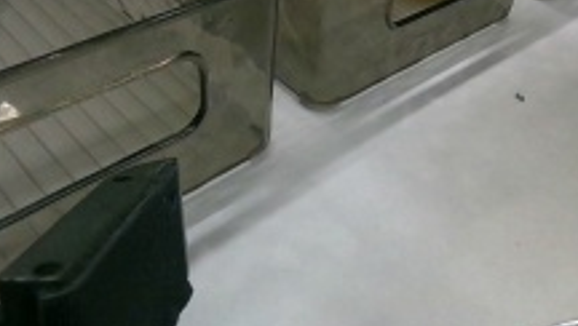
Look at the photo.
Q: closer one? the point at (x=239, y=279) / the point at (x=36, y=303)
A: point at (x=36, y=303)
Q: What's the depth of the point at (x=507, y=180) in this frame? Give it in centimeters. Just the number.
A: 22.8
Q: At what distance from the camera does the point at (x=351, y=164) appear? Give it in centimeters. Just the number.
A: 23.1
Q: Straight-line distance, the point at (x=239, y=279) to the point at (x=416, y=215)? Give it in centimeters. Just the number.
A: 6.9
Q: Guess how far the point at (x=448, y=300) is from the lens. Give it in centimeters. Just the number.
A: 18.9
Q: I'd like to know the distance between the point at (x=571, y=233) and the point at (x=351, y=164). Give it in centimeters. Just the number.
A: 8.8
